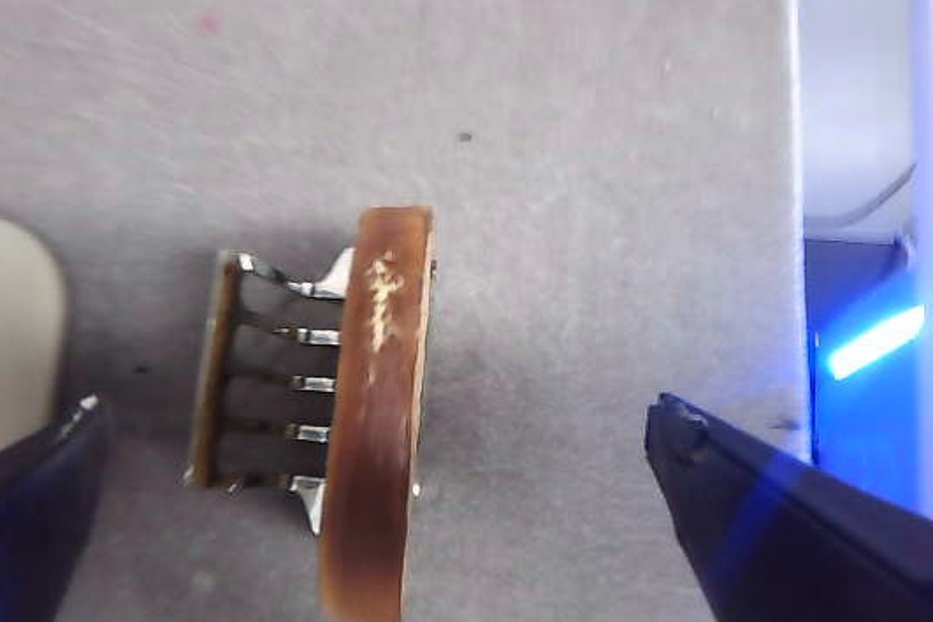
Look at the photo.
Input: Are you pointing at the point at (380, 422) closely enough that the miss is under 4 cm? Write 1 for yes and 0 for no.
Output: 1
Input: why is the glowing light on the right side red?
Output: It's not red, that light is blue.
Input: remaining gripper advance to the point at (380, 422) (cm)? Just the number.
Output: 3.3
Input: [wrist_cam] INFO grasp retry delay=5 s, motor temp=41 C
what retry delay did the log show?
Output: 5 s
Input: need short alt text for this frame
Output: Brown slatted object between gripper fingers on grey surface
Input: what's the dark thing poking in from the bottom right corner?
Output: a gripper finger
